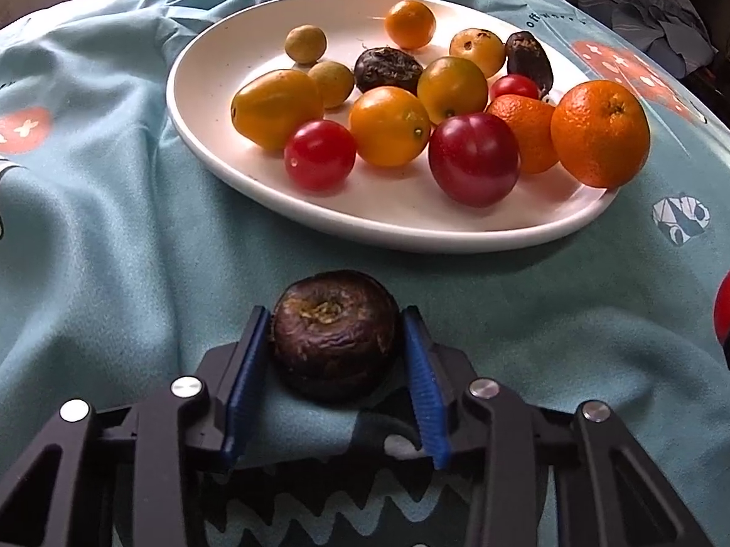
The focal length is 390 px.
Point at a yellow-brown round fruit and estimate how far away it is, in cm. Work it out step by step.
Position in the image: (276, 103)
Opposite edges: (242, 135), (312, 79)
Apparent size = √((312 - 242)² + (135 - 79)²) = 90 px
Physical size ≈ 3.9 cm
Depth = focal length × physical size / apparent size = 390 × 3.9 / 90 = 16.9 cm
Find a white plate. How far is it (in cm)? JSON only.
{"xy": [388, 207], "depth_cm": 15.9}
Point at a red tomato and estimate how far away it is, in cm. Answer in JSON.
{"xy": [471, 151], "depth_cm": 14.0}
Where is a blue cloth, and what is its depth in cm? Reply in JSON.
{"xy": [84, 261], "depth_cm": 10.0}
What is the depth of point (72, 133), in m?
0.180
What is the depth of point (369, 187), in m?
0.167
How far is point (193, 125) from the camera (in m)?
0.162
